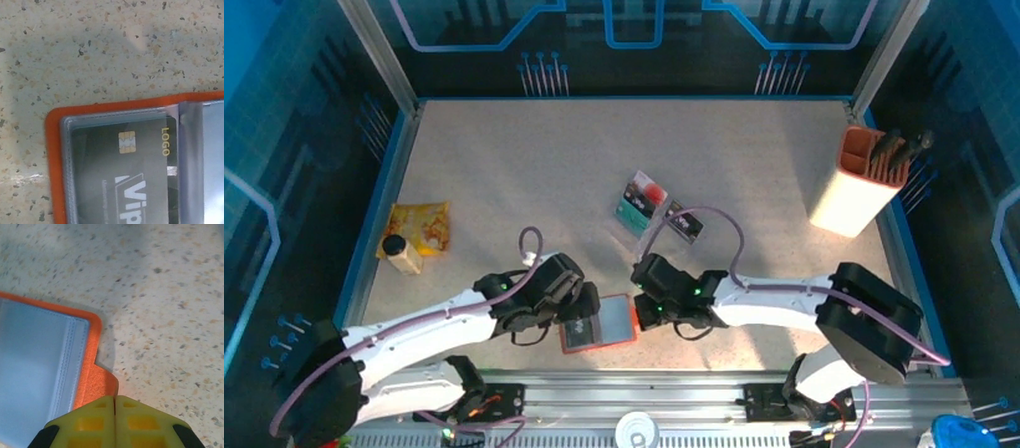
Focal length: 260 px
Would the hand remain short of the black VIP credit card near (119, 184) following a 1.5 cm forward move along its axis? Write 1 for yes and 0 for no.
1
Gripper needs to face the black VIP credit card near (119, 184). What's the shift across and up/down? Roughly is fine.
0 cm to the left and 3 cm down in the gripper's frame.
